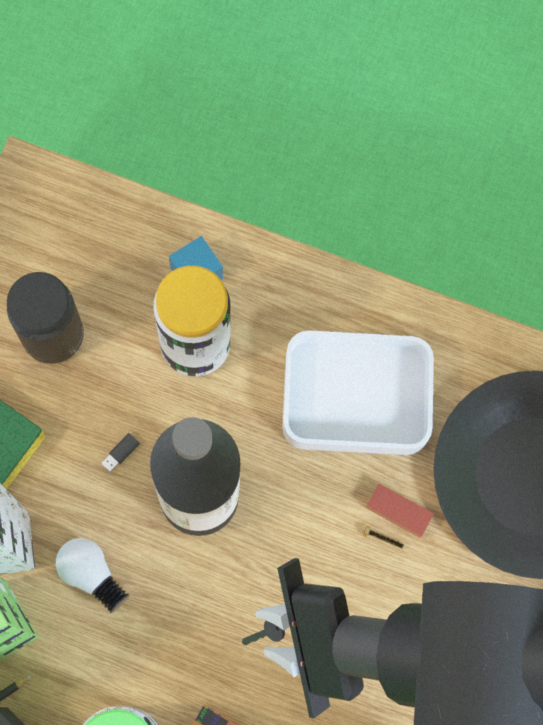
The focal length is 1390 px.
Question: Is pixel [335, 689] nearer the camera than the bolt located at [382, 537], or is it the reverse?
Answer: pixel [335, 689]

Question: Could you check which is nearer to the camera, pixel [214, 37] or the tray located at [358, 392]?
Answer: tray located at [358, 392]

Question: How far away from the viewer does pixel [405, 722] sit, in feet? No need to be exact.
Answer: 4

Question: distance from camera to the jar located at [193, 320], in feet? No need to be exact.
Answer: 4

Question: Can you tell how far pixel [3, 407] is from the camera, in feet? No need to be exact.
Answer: 4

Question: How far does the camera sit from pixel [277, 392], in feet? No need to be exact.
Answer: 5

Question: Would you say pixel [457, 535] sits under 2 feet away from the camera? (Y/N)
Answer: N

